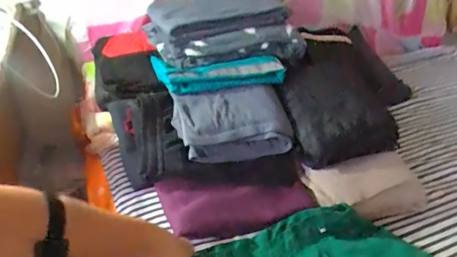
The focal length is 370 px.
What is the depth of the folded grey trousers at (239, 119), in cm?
80.6
